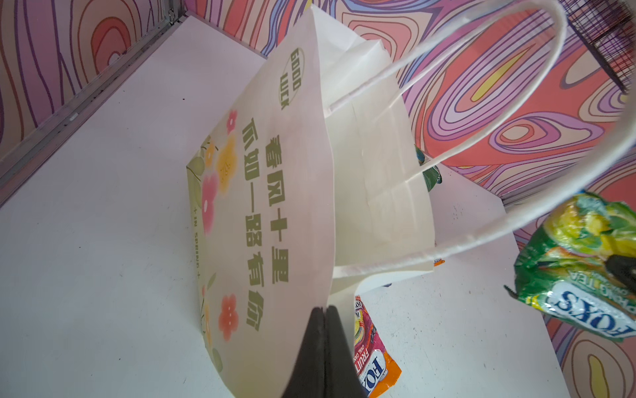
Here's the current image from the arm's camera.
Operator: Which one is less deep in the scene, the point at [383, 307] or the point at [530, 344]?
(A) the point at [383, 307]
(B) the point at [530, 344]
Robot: (A)
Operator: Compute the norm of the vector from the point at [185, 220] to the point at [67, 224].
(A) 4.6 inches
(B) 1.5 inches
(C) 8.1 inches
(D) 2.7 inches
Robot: (A)
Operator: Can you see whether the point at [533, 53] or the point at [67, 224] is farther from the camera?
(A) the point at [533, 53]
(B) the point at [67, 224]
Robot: (A)
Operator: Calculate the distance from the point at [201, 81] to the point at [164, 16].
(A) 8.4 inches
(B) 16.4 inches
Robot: (A)
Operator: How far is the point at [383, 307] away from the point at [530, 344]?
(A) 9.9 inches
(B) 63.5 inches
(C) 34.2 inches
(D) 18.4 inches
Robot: (D)
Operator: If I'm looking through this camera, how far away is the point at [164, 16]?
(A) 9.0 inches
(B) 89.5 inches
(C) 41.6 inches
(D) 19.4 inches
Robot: (D)
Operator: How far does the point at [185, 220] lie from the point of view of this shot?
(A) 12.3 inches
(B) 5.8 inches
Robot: (A)
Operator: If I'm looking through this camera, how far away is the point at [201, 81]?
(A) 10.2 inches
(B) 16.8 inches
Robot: (B)
